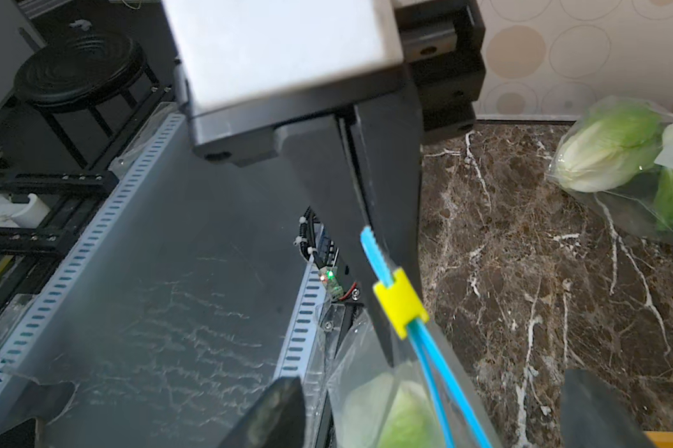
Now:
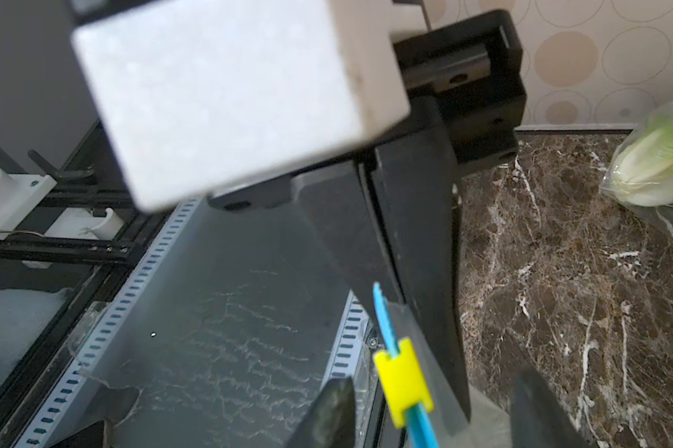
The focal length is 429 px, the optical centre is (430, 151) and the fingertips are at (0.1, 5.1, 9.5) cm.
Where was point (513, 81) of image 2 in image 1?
[474, 58]
